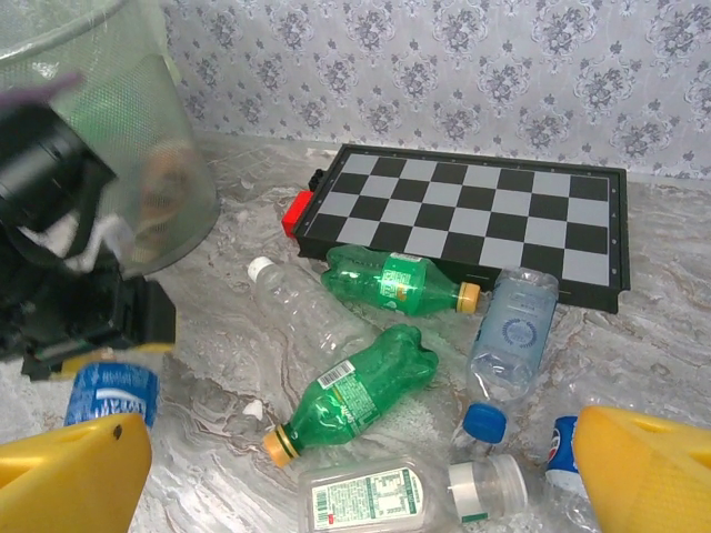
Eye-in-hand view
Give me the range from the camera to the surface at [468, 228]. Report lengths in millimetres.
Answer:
476 mm.
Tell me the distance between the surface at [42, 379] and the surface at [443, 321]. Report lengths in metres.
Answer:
0.356 m.
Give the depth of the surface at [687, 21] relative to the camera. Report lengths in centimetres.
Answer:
44.0 cm.
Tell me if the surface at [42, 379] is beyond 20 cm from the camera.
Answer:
Yep.
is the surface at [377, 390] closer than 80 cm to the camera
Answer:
Yep.
